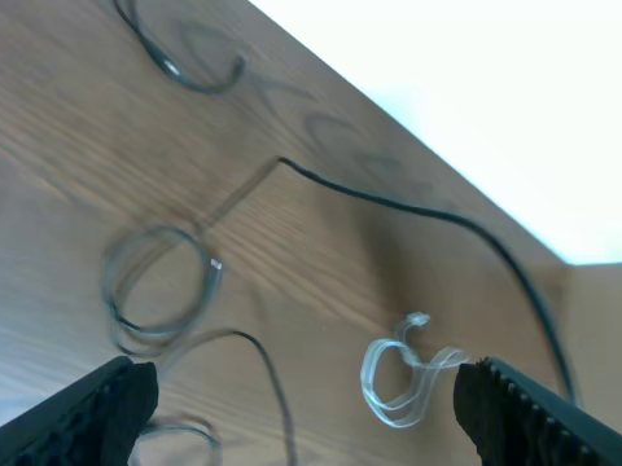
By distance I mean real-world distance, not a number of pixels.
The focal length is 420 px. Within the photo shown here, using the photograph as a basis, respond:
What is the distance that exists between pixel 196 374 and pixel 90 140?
281mm

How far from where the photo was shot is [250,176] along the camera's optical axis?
0.544 m

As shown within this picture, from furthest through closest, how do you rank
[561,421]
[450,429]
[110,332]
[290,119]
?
[450,429]
[290,119]
[110,332]
[561,421]

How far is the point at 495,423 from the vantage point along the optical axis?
8.6cm

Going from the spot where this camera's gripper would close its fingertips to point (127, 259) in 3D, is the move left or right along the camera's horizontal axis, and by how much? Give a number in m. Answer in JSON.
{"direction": "left", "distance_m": 0.195}

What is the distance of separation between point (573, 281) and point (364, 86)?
72.7 centimetres

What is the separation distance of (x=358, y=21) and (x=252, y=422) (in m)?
0.529

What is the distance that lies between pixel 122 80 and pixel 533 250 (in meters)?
0.876

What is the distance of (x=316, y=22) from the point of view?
22.59 inches

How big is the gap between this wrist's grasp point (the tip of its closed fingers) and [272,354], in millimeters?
461

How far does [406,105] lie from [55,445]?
682 mm

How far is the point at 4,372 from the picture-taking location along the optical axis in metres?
0.378

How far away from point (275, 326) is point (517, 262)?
0.602 metres

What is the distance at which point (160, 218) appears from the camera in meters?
0.472

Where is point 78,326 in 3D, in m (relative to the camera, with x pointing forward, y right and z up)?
(0.415, -0.232, -0.093)

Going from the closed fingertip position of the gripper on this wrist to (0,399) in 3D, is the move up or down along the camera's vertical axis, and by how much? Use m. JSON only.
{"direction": "down", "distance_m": 0.117}

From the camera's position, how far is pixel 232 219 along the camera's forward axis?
524 mm

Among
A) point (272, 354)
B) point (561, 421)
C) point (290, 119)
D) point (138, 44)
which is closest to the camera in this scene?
point (561, 421)

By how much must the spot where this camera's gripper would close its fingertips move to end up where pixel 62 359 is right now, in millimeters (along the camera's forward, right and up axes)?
(309, -240, -89)

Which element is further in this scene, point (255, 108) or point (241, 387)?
point (255, 108)

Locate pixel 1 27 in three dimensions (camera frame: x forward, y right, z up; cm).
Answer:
(40.2, -29.9, 19.9)

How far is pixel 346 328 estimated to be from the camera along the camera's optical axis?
2.008 feet

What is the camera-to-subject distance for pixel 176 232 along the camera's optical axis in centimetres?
48.2

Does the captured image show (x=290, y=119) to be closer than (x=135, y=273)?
No

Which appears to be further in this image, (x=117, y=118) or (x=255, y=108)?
(x=255, y=108)

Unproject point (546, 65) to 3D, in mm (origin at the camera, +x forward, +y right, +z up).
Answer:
(527, 296, 211)

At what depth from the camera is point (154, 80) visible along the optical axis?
0.484 meters
